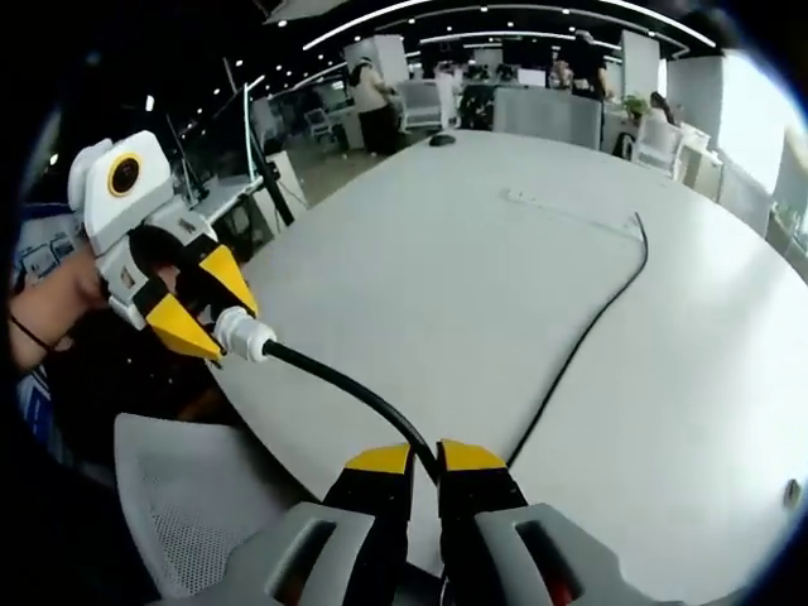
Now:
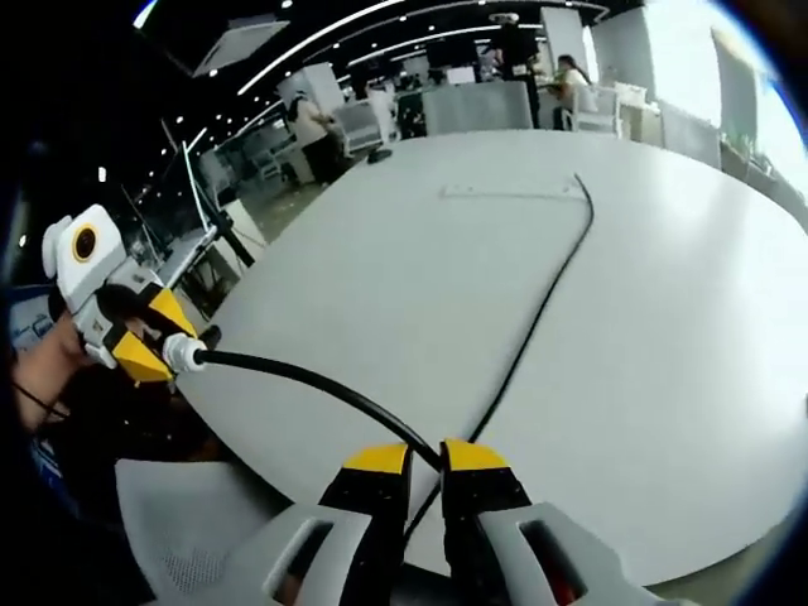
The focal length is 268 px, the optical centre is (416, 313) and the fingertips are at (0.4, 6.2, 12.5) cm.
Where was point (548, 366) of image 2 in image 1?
[577, 404]
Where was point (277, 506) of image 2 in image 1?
[282, 482]
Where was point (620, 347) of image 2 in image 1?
[642, 399]
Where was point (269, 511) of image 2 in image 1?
[273, 486]
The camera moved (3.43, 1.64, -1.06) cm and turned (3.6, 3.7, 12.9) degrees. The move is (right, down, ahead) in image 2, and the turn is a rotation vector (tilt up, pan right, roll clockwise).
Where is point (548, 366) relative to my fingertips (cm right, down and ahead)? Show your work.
In image 1: (577, 404)
Lens distortion: too large to triangulate
Depth by eye ~ 24.1 cm
Right of the camera ~ 13.2 cm
Down from the camera ~ 5.3 cm
Offset = (right, down, depth) - fingertips = (13.2, 5.3, 24.1) - (0.4, 6.2, 12.5) = (12.8, -0.9, 11.6) cm
If I closed now, would that point be between the fingertips? no
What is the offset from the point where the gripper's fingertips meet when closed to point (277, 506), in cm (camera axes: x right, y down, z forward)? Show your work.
In image 1: (282, 482)
Lens distortion: too large to triangulate
Depth by eye ~ 22.3 cm
Right of the camera ~ -16.5 cm
Down from the camera ~ 22.9 cm
Offset = (right, down, depth) - fingertips = (-16.5, 22.9, 22.3) - (0.4, 6.2, 12.5) = (-16.9, 16.7, 9.8) cm
If I closed now, would that point be between the fingertips? no
